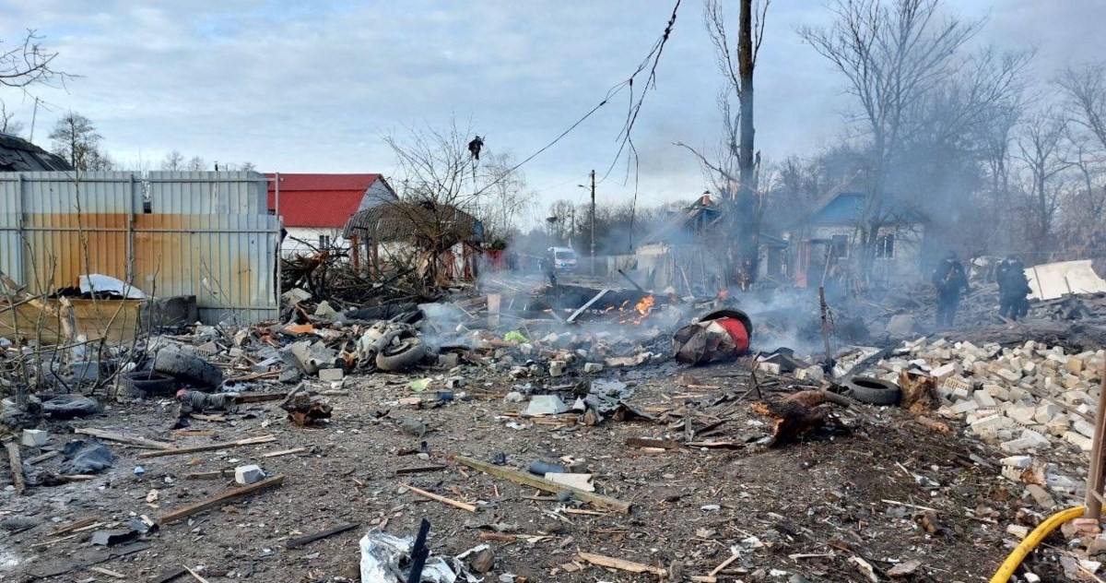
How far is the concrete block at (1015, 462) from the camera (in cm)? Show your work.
Endpoints: (999, 461), (1032, 461)
Real span ≈ 26.6 cm
Span in the image = 1032 - 999 = 33 px
Focal length ≈ 630 px
Depth = focal length × real span / span in the image = 630 × 26.6 / 33 = 507.8 cm
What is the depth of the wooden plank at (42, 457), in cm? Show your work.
Endpoints: (25, 463), (60, 451)
Real span ≈ 29.4 cm
Span in the image = √((60 - 25)² + (463 - 451)²) = 37 px
Depth = focal length × real span / span in the image = 630 × 29.4 / 37 = 500.6 cm
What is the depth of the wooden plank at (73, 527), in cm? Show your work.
Endpoints: (49, 535), (98, 518)
Real span ≈ 32.2 cm
Span in the image = √((98 - 49)² + (535 - 518)²) = 52 px
Depth = focal length × real span / span in the image = 630 × 32.2 / 52 = 390.1 cm
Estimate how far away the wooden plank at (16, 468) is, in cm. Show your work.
Endpoints: (10, 441), (22, 493)
Real span ≈ 39.9 cm
Span in the image = √((22 - 10)² + (493 - 441)²) = 53 px
Depth = focal length × real span / span in the image = 630 × 39.9 / 53 = 474.3 cm
